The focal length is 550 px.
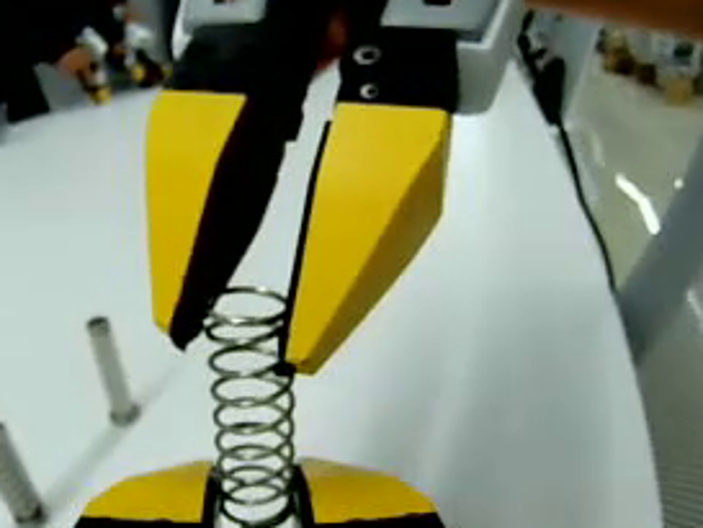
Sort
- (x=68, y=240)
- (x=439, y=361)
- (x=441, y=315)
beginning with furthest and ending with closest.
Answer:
1. (x=68, y=240)
2. (x=441, y=315)
3. (x=439, y=361)

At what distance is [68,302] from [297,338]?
0.330 m

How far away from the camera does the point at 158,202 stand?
9.4cm

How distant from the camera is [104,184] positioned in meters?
0.608

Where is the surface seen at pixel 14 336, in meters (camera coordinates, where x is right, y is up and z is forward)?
(-0.220, -0.053, 0.311)

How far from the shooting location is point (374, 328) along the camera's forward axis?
0.324m

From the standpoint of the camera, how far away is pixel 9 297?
1.170 feet

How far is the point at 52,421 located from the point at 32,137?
2.994 ft

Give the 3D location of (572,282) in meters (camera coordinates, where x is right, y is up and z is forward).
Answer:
(0.154, -0.015, 0.359)

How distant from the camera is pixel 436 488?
0.704ft

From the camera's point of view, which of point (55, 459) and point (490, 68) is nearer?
point (490, 68)

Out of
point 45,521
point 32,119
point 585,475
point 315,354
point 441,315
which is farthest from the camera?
point 32,119

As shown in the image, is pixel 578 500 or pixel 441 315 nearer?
pixel 578 500

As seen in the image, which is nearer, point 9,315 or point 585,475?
point 585,475

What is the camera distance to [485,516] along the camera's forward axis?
0.654ft

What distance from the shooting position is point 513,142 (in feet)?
2.234

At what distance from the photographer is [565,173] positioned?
56.1cm

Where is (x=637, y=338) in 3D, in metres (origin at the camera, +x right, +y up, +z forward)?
(0.187, -0.051, 0.320)

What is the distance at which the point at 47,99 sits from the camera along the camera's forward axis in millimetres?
1276

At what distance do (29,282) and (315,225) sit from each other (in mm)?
385

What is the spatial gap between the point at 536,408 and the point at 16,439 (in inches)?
10.16

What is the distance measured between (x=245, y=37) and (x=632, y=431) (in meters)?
0.239

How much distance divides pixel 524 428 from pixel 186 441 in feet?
0.515
